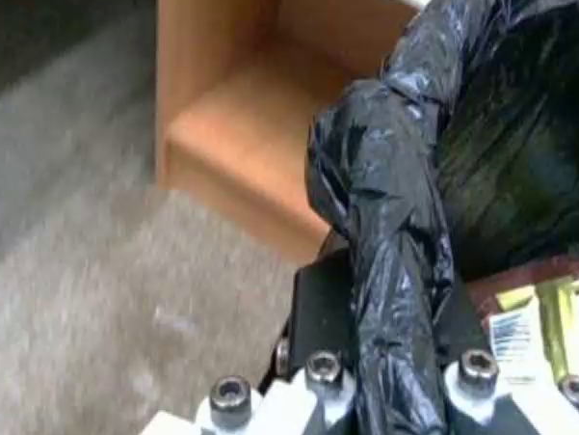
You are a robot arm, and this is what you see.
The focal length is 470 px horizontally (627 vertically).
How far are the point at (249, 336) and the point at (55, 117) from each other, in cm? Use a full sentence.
distance from the point at (249, 336) to the point at (55, 117) is roughly 36.0cm

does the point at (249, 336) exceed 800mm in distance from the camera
no

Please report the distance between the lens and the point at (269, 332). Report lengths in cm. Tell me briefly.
The camera is separated from the point at (269, 332) by 51.9cm.

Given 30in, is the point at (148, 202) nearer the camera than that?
yes

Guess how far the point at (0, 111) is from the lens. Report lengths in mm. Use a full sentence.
In this image, the depth of the point at (0, 111) is roughly 639mm.

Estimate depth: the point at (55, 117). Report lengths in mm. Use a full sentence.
The range from the camera to the point at (55, 117) is 655mm.

